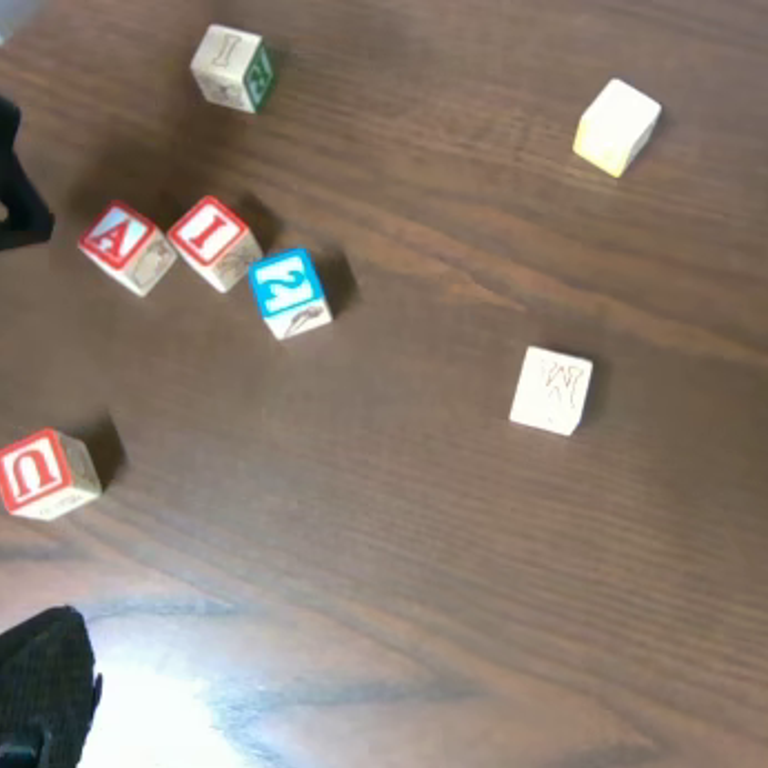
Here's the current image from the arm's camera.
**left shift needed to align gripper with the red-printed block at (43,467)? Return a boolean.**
True

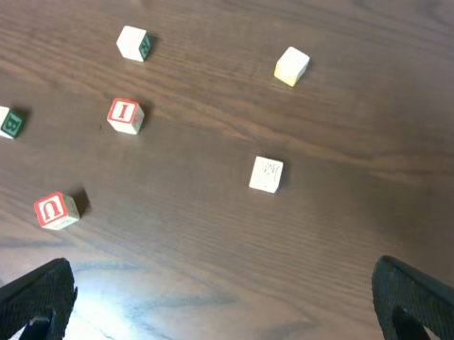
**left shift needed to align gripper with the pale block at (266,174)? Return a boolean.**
False

